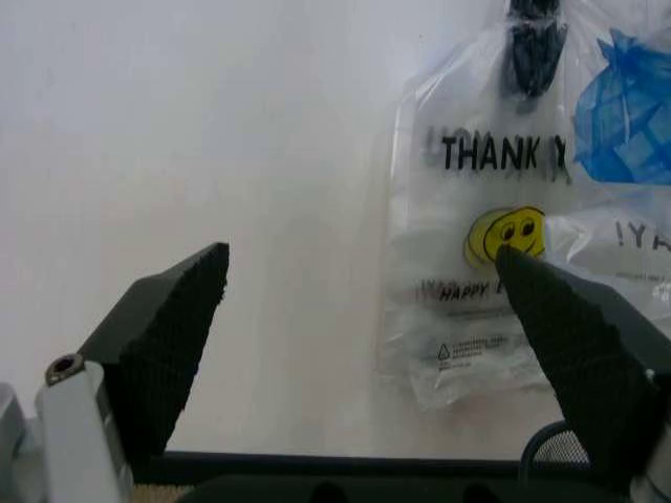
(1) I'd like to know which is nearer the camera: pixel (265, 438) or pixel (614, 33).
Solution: pixel (614, 33)
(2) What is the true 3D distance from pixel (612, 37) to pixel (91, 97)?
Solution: ~27 inches
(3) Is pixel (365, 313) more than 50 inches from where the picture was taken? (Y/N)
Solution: N
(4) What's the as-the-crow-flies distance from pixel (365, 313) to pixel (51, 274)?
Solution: ~19 inches
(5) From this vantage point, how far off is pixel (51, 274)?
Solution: ~20 inches
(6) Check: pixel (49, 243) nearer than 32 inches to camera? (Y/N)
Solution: Y
